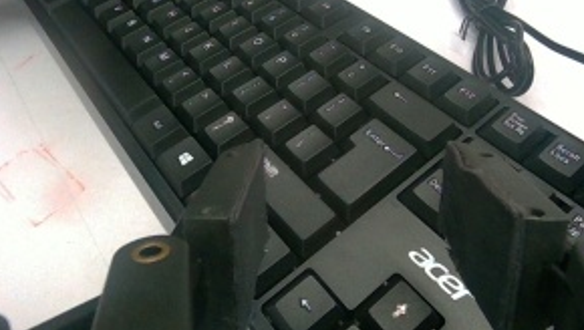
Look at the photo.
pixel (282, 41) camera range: 0.200 m
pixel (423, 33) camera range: 0.225 m
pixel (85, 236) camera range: 0.173 m
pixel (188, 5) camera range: 0.229 m
